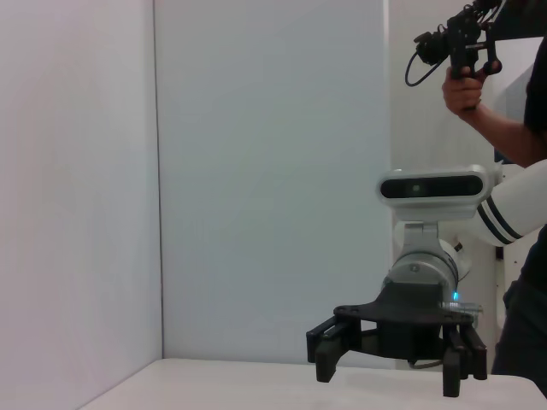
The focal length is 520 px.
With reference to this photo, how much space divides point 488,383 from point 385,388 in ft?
0.484

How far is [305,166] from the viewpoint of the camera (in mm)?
853

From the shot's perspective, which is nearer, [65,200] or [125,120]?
[65,200]

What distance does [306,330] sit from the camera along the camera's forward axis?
0.846 m

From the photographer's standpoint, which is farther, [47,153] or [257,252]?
[257,252]

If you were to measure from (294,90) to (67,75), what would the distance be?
35.5cm

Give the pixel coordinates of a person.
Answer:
[513, 129]

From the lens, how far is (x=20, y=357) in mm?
578

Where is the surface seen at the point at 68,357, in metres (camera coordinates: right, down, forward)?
(-0.250, 0.189, 0.661)

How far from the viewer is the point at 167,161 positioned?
0.912 metres

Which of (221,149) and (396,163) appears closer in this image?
(221,149)

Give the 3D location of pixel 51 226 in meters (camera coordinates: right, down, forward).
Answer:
(-0.258, 0.023, 0.628)

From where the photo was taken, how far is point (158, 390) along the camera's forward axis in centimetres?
74.2

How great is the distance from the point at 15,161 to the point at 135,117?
28.7 centimetres

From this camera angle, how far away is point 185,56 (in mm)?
902

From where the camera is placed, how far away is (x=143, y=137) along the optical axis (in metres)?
0.861

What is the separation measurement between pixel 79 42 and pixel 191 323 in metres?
0.480

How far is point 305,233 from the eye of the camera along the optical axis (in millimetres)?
850
